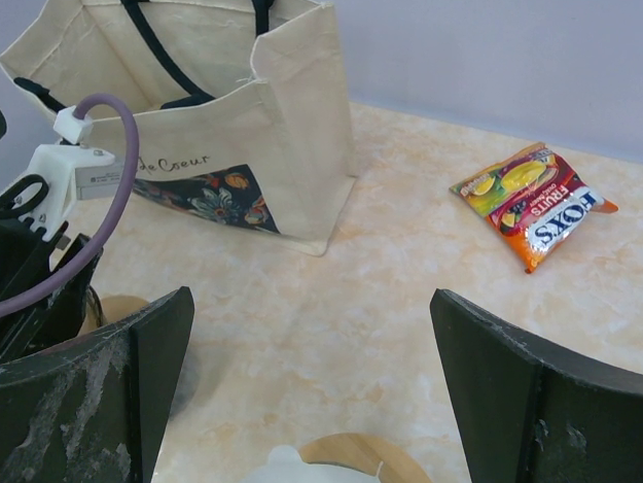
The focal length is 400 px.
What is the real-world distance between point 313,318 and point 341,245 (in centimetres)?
10.6

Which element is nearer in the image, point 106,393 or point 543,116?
point 106,393

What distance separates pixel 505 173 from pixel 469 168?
7.7 centimetres

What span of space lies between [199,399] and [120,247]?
0.256 meters

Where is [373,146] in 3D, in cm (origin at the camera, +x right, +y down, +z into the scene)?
(8.1, -14.5, 61.9)

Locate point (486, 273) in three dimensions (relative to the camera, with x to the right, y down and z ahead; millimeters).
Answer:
(197, 38, 479)

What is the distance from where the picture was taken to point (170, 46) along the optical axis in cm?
49.5

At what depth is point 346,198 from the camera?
55.9cm

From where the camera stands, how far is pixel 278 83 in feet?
1.171

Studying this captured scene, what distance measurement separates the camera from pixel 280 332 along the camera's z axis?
1.537 feet

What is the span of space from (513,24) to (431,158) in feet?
0.627

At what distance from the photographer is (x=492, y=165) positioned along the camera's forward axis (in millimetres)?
537

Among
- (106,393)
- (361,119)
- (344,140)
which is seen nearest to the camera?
(106,393)

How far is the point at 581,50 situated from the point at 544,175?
0.159 meters

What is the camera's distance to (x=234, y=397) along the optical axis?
433 millimetres

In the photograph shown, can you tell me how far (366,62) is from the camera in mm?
629

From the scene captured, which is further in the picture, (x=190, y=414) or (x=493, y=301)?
(x=493, y=301)

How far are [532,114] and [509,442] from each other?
59.4 cm

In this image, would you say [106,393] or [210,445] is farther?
[210,445]

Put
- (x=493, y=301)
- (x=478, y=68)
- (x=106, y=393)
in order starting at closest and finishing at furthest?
(x=106, y=393)
(x=493, y=301)
(x=478, y=68)

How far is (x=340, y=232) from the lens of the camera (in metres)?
0.537

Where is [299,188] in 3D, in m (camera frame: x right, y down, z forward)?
(-0.023, -0.056, 0.433)

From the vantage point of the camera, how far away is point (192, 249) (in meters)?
0.549
